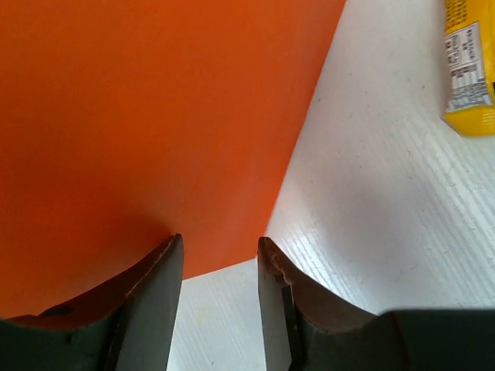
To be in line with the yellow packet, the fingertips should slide 4.7 inches to the right.
